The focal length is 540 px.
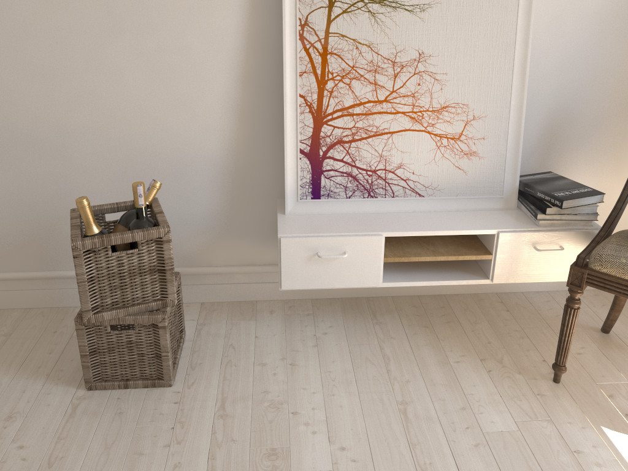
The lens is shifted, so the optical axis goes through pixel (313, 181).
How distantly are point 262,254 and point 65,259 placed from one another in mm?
765

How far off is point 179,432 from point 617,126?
1894 millimetres

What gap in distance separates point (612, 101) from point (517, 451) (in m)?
1.32

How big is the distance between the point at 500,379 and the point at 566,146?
36.4 inches

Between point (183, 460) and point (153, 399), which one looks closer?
point (183, 460)

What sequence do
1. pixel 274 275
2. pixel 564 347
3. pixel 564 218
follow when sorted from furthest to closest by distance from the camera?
pixel 274 275
pixel 564 218
pixel 564 347

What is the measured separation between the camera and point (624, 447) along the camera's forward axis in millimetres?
1524

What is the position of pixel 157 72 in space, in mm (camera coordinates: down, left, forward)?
(-380, 548, 1898)

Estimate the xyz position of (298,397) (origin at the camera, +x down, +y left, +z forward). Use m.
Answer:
(0.68, 0.05, 1.70)

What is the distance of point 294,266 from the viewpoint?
182 centimetres

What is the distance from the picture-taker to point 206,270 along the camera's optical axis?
7.06 ft

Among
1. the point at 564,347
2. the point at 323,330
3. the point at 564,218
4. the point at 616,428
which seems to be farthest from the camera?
the point at 323,330

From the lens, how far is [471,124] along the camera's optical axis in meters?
1.92

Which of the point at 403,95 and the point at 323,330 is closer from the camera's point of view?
the point at 403,95

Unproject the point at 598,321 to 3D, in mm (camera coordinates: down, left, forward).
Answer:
(546, -1103, 2100)

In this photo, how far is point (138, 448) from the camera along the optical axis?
151 cm

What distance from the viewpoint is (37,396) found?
1.70m

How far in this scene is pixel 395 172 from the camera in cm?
194

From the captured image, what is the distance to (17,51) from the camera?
184 cm

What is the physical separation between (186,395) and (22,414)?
1.58 feet

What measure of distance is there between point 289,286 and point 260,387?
13.1 inches

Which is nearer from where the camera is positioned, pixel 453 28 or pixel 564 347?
pixel 564 347

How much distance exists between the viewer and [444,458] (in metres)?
1.48
